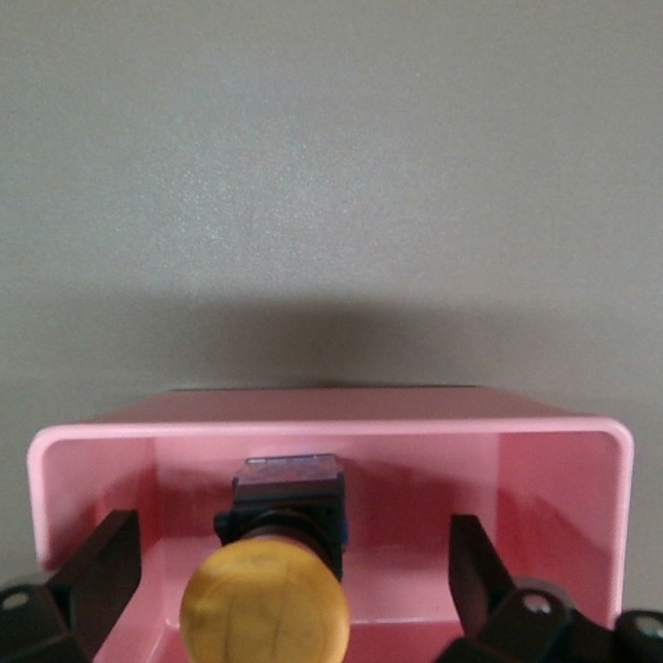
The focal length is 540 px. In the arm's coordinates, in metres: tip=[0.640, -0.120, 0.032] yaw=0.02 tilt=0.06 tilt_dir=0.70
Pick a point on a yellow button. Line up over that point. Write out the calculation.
Yellow button: pixel (267, 601)
Spot straight below the gripper: (299, 528)
Gap right in the image ≈ -0.007 m
Gap up in the image ≈ 0.005 m (measured in the arm's xy plane; from this camera angle, the point appears below the landing spot)
Image right, in the arm's axes = (cos(yaw), sin(yaw)) = (cos(0.02), sin(0.02)) = (1.000, 0.020)
Image up, in the arm's axes = (-sin(yaw), cos(yaw)) = (-0.020, 1.000)
Move = gap right × image right + gap up × image up = -0.007 × (1.000, 0.020) + 0.005 × (-0.020, 1.000) = (-0.007, 0.005) m
New position = tip + move = (0.640, -0.120) + (-0.007, 0.005) = (0.633, -0.115) m
Distance to move = √((-0.007)² + 0.005²) = 0.009 m
Lined up before moving (within 0.02 m)? 0.009 < 0.02, so yes
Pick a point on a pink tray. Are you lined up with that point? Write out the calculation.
Pink tray: pixel (332, 430)
Spot straight below the gripper: (299, 528)
Gap right in the image ≈ 0.009 m
Gap up in the image ≈ 0.039 m
Image right, in the arm's axes = (cos(yaw), sin(yaw)) = (cos(0.02), sin(0.02)) = (1.000, 0.020)
Image up, in the arm's axes = (-sin(yaw), cos(yaw)) = (-0.020, 1.000)
Move = gap right × image right + gap up × image up = 0.009 × (1.000, 0.020) + 0.039 × (-0.020, 1.000) = (0.008, 0.039) m
New position = tip + move = (0.640, -0.120) + (0.008, 0.039) = (0.648, -0.081) m
Distance to move = √(0.008² + 0.039²) = 0.040 m
Lined up (within 0.02 m)? 0.040 ≥ 0.02, so no
